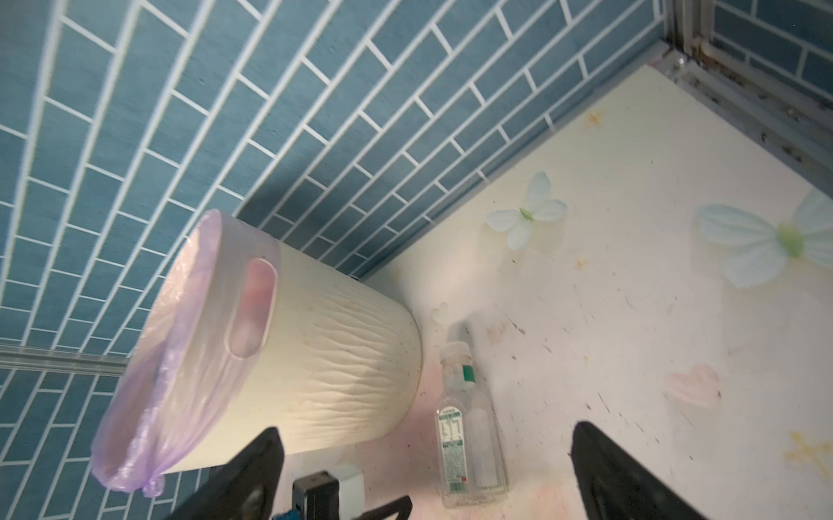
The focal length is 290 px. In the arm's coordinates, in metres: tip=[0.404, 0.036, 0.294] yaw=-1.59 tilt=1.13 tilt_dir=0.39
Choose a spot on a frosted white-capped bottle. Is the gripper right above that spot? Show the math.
Frosted white-capped bottle: at (473, 473)
Going straight down, the gripper lands at: (611, 443)
Error right in the picture ~ -0.120 m
Error up in the picture ~ -0.024 m
Picture right, in the arm's axes = (cos(yaw), sin(yaw)) = (cos(-1.59), sin(-1.59)) = (-0.019, -1.000)
Picture up, in the arm's axes = (-sin(yaw), cos(yaw)) = (1.000, -0.019)
Move = error right * picture right + error up * picture up = -0.120 * (-0.019, -1.000) + (-0.024) * (1.000, -0.019) = (-0.022, 0.120) m
Target = tip + move = (0.404, 0.036) + (-0.022, 0.120) = (0.382, 0.156) m
Distance to move = sqrt((-0.022)**2 + 0.120**2) = 0.122 m
Lined up (within 0.02 m)? 0.122 >= 0.02, so no
